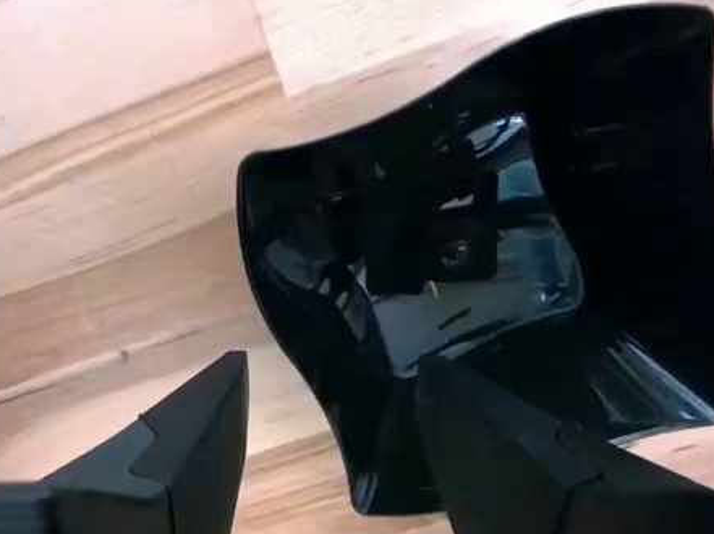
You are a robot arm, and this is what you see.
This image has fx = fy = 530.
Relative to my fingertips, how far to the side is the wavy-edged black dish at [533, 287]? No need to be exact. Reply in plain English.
Something like 45 millimeters right.
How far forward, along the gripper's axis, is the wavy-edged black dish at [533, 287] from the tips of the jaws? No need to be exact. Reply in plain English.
Around 17 millimeters forward.
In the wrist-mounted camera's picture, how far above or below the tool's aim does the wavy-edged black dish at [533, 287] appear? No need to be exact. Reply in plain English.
About 15 millimeters up.
